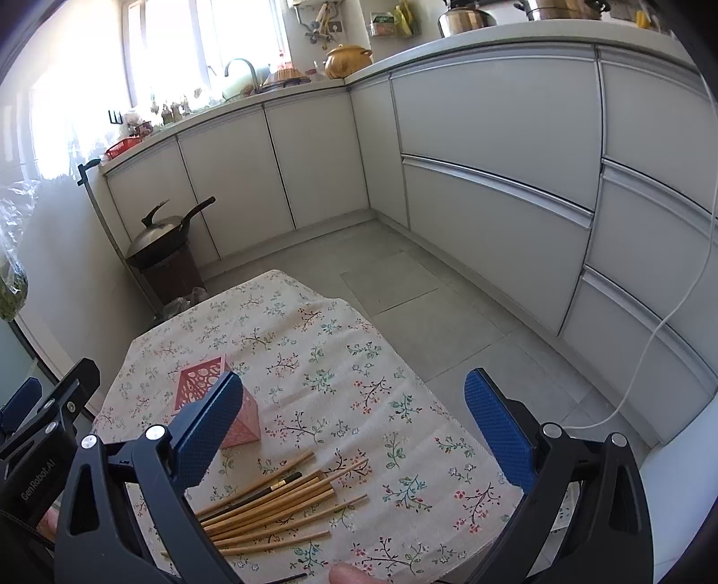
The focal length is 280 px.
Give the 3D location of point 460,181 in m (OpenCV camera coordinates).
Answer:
(0.302, -0.328, 0.699)

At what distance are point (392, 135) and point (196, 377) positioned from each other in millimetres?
999

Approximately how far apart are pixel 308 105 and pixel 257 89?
480 mm

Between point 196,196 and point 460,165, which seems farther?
point 196,196

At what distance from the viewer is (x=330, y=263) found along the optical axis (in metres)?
1.198

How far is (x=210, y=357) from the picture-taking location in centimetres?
44.5

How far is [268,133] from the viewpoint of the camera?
1.024 meters

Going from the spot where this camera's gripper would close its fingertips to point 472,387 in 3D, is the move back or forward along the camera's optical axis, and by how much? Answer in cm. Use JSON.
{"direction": "back", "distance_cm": 2.6}

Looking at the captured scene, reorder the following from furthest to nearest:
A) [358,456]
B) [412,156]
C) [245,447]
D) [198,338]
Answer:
[412,156], [198,338], [245,447], [358,456]

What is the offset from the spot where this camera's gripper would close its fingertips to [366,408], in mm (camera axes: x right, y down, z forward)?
(15, 107, 208)

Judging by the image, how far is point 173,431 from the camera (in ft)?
0.222

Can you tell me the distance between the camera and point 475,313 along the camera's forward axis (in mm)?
797

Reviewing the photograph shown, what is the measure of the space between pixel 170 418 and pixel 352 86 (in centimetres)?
135.5

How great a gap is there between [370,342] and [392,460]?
19.3 centimetres

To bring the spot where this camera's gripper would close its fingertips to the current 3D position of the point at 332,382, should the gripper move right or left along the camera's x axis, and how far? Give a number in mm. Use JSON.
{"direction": "left", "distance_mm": 32}

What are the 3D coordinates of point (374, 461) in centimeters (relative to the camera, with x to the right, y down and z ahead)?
(2.3, 18.9, 27.8)

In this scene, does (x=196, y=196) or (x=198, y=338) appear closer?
(x=198, y=338)

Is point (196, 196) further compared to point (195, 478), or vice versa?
point (196, 196)

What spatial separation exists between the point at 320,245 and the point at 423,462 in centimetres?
119.4

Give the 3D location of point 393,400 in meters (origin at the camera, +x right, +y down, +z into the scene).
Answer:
(0.050, 0.133, 0.335)

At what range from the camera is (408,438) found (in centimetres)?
29.1

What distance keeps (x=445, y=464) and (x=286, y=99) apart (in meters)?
1.336

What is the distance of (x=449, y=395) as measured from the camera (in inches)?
23.72

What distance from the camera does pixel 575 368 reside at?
0.541m

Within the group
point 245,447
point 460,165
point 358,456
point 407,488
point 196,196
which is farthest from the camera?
point 196,196

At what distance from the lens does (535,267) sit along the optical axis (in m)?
0.559

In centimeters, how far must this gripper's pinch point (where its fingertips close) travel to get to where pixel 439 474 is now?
21.6
